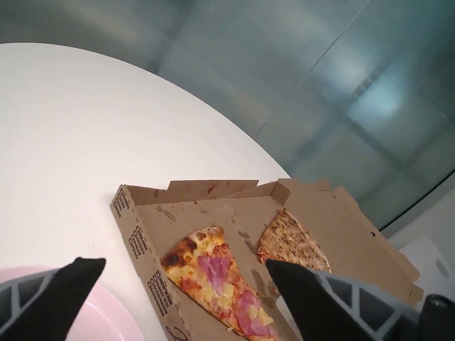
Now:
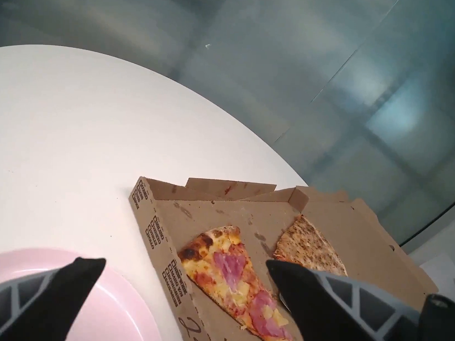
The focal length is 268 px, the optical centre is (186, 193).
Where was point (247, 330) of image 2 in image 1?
[233, 332]
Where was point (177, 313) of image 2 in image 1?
[164, 322]
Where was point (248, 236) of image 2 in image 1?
[232, 235]
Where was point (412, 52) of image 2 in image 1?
[395, 40]
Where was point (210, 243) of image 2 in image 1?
[194, 247]
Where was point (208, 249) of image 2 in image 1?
[192, 254]
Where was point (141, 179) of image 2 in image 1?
[121, 187]
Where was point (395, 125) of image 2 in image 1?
[376, 112]
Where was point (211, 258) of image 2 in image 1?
[196, 262]
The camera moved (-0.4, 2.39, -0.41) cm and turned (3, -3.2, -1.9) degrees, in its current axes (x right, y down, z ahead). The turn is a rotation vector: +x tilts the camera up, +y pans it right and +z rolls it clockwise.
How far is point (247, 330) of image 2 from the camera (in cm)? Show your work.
In image 1: (233, 332)
Lens distortion: too large to triangulate
Depth by eye ~ 30.8 cm
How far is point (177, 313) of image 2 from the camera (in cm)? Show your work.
In image 1: (164, 322)
Lens distortion: small
Corrected for the turn = (164, 322) rotated by (-3, 3.2, 1.9) degrees = (174, 339)
Shift in y = 339 - 313 = 26 px
Pixels from centre = 339 - 193 = 146 px
Depth = (focal length * move down - pixels from centre * move ahead) / shift = (268 * 2.39 - 146 * (-0.41)) / 26 = (640.52 - (-59.86)) / 26 = 700.38 / 26 = 26.9 cm
